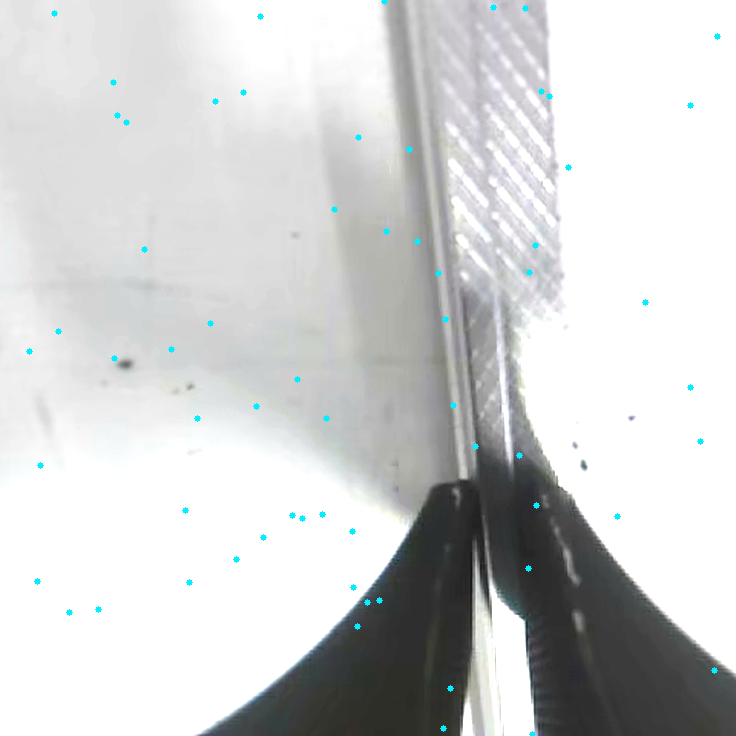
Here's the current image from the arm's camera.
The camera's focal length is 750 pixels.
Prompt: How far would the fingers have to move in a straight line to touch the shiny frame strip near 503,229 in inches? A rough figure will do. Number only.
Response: 2

